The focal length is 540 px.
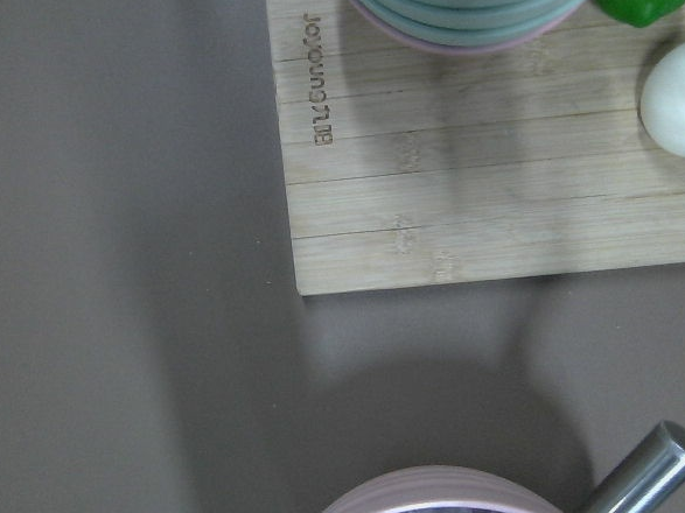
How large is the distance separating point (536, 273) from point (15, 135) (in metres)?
0.319

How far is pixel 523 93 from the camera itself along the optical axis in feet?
0.953

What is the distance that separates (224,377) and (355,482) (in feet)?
0.346

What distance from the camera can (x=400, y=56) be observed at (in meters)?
0.292

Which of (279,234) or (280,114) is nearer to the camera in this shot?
(280,114)

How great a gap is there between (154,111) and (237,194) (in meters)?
0.069

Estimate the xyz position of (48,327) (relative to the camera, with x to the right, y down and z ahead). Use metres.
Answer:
(-0.185, 0.044, 0.341)

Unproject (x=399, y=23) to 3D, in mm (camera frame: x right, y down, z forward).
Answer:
(24, -96, 221)

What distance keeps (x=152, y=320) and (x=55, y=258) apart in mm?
71

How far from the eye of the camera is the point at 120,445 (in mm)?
348

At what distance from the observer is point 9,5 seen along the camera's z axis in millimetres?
319

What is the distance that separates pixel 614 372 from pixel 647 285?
2.19 inches

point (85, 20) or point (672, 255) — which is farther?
point (85, 20)

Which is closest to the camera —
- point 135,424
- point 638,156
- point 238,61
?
point 638,156

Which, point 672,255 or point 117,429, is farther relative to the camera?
point 117,429

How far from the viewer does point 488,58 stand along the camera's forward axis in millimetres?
289

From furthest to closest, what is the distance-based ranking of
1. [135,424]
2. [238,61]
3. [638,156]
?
[135,424], [238,61], [638,156]

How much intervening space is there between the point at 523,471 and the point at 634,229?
0.526 ft

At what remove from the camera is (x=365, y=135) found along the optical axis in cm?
29.8

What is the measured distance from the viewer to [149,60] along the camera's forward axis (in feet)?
1.043

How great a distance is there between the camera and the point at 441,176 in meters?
0.299

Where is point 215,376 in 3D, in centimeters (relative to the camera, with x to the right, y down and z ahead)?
(-7.9, 7.5, 33.8)

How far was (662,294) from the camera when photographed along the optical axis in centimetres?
31.5
